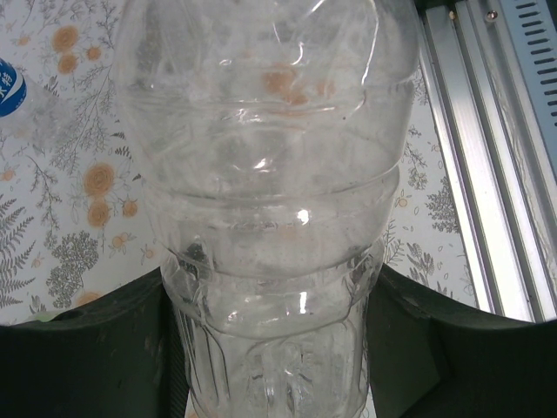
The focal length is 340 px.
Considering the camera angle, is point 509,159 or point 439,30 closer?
point 509,159

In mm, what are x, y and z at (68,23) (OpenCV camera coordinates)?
(-280, -252, 457)

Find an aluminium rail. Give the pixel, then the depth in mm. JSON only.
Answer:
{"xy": [487, 173], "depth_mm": 317}

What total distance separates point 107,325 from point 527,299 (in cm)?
33.9

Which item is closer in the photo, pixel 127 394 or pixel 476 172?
pixel 127 394

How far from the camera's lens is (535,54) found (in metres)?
0.33

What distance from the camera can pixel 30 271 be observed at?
0.39 meters

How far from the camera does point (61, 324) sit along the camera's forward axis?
0.07 metres

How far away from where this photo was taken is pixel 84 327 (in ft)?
0.20

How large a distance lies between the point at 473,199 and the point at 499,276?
7.1 centimetres

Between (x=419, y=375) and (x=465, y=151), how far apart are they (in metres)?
0.31

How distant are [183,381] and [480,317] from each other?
0.305 ft

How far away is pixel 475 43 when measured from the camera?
346 mm

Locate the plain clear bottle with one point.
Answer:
[271, 157]

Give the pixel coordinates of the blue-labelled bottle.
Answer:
(7, 87)

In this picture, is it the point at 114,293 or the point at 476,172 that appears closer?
the point at 114,293

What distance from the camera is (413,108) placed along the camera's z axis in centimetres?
34.3

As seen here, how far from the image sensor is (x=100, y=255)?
0.37 metres

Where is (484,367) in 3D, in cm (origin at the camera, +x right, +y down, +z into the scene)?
(3.2, 2.4, 5.2)

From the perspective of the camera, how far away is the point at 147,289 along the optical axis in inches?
3.73
